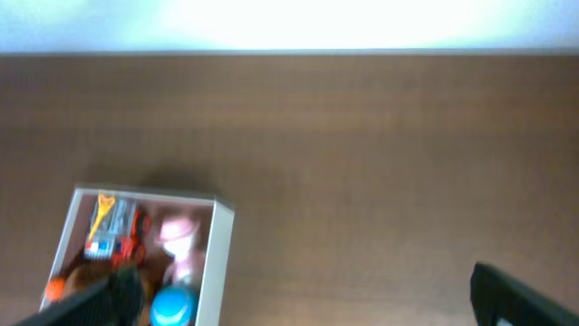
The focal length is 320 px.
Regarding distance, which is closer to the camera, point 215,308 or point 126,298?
point 126,298

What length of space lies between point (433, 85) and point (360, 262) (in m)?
0.315

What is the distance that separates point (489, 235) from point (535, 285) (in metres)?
0.084

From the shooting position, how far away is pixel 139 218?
0.467m

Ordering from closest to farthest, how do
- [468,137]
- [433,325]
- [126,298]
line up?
[126,298] < [433,325] < [468,137]

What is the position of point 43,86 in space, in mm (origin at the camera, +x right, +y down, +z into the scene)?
(-448, -140, 596)

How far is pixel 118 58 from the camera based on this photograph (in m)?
0.601

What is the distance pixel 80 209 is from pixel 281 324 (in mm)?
309

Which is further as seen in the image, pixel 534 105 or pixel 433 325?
pixel 534 105

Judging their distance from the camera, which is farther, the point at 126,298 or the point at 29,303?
the point at 29,303

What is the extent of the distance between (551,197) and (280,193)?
1.318 feet

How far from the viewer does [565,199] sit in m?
0.459

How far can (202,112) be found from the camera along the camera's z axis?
0.553 metres

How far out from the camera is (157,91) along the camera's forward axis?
573 millimetres

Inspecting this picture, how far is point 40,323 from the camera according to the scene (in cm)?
6.3

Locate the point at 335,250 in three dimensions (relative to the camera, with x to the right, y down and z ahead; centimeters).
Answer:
(6.7, 12.7, 46.5)

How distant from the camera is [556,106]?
0.504 meters

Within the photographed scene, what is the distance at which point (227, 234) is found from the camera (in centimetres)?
46.7

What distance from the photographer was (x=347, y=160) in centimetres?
50.5

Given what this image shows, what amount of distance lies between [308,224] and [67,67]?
0.529 m

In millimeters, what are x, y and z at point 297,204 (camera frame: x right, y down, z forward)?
(13, 63, 490)

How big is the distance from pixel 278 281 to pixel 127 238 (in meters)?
0.217

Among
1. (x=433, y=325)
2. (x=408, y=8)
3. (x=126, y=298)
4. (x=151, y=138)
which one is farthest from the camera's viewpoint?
(x=151, y=138)
